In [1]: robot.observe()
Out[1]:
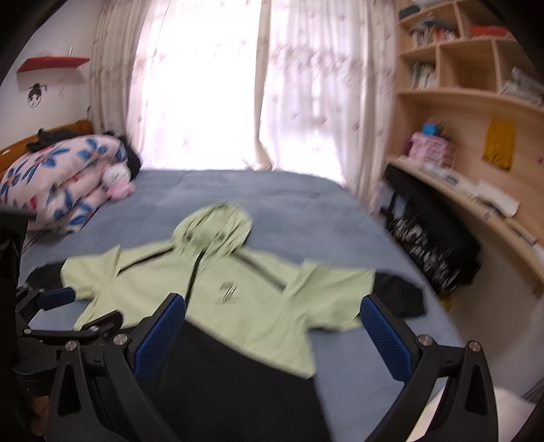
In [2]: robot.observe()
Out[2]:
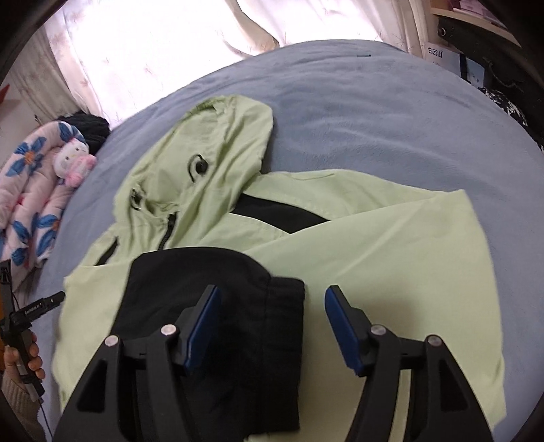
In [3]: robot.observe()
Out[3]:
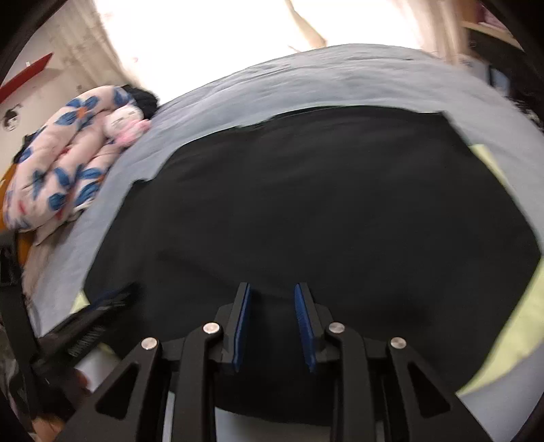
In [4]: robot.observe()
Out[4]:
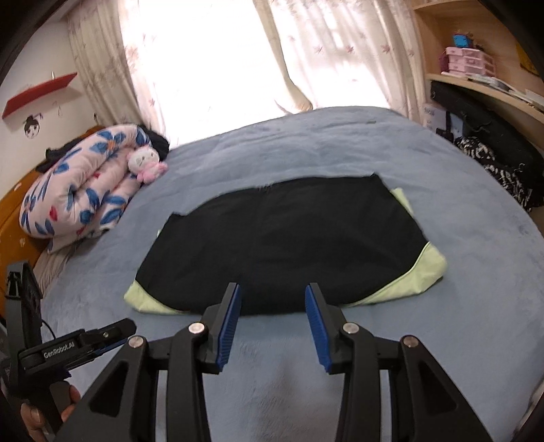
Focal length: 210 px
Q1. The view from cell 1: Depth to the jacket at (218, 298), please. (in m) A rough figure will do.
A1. about 0.46 metres

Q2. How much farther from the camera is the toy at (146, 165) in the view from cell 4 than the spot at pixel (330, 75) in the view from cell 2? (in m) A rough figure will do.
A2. 0.49 metres

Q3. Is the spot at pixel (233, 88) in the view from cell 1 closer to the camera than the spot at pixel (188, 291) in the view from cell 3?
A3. no

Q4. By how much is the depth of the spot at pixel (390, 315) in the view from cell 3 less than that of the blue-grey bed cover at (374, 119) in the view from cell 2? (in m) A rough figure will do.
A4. 0.13 metres

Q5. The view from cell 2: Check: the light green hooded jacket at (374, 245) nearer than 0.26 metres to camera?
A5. yes

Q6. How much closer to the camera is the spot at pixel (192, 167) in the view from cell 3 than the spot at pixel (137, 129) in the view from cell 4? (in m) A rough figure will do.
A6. 0.57 metres

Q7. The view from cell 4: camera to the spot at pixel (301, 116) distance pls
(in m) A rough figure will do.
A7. about 1.01 metres

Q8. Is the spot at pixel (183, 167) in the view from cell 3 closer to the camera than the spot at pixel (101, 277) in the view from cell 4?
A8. yes

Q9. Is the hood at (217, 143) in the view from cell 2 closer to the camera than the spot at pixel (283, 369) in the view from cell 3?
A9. no

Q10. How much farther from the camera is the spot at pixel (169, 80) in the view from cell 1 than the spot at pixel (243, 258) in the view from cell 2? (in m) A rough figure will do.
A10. 0.84 metres

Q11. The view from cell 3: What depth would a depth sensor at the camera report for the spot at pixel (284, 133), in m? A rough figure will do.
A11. about 0.21 metres

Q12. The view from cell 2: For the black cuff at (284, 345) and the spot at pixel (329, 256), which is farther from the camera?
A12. the spot at pixel (329, 256)

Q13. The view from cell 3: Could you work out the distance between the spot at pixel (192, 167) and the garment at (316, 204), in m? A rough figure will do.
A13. about 0.16 metres

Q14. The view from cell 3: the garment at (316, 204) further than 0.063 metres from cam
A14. yes

